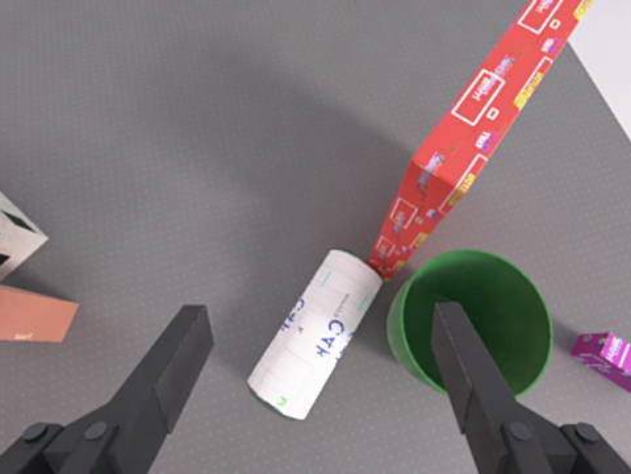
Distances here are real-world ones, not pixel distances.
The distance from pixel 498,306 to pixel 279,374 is 0.17 m.
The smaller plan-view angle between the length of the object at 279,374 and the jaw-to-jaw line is 58 deg.
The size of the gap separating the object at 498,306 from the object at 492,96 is 0.01 m.
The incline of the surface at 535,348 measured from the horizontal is 90 deg.
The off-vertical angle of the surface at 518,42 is 90 deg.
